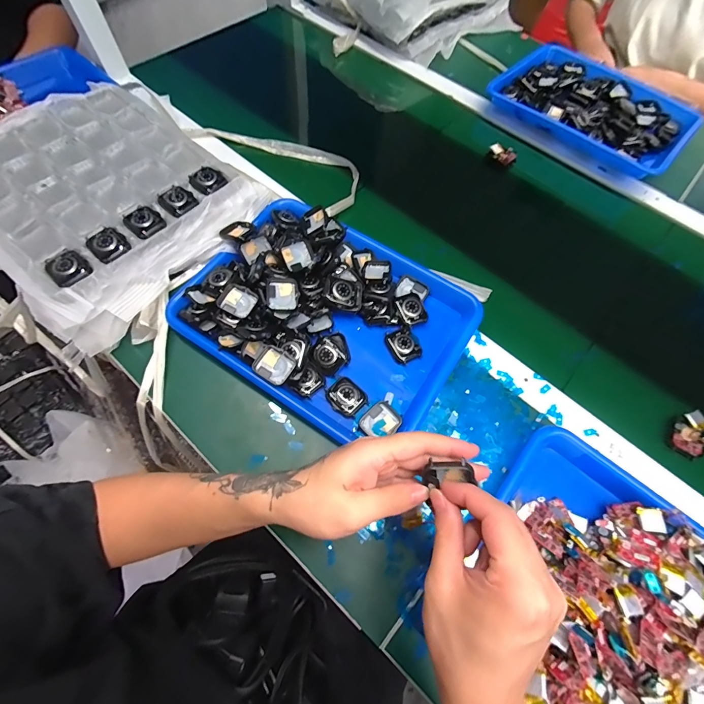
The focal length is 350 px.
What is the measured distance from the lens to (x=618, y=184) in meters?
0.598

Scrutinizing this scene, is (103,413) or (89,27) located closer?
(89,27)

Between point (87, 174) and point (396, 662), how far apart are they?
658 millimetres

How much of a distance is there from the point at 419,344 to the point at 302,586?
0.320 meters

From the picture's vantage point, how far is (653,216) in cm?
58.4

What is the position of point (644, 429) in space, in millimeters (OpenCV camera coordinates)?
(352, 93, 421)

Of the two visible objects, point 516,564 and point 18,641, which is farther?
point 18,641

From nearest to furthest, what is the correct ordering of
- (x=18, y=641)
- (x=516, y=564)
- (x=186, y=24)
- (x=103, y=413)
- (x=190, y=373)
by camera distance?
(x=516, y=564) → (x=18, y=641) → (x=190, y=373) → (x=103, y=413) → (x=186, y=24)

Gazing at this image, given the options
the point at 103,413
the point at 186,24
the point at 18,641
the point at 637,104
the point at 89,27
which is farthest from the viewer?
the point at 186,24

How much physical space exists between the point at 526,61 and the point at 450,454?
79.4cm

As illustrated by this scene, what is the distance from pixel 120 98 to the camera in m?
0.511

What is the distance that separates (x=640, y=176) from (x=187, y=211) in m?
0.700

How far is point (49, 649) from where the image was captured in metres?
0.258

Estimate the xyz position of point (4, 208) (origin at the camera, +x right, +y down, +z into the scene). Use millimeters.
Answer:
(-419, -174, 422)

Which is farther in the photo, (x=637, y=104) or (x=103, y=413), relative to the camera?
(x=103, y=413)

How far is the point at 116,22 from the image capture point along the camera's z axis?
103.8 cm

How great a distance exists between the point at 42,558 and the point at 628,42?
1.293 m

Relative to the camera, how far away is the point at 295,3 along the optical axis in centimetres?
75.2

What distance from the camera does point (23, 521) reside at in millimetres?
262

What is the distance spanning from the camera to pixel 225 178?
461 millimetres

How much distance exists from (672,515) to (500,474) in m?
0.157

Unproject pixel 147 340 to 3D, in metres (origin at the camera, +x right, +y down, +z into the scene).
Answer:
(-0.250, -0.014, 0.427)

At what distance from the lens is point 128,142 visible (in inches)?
18.78
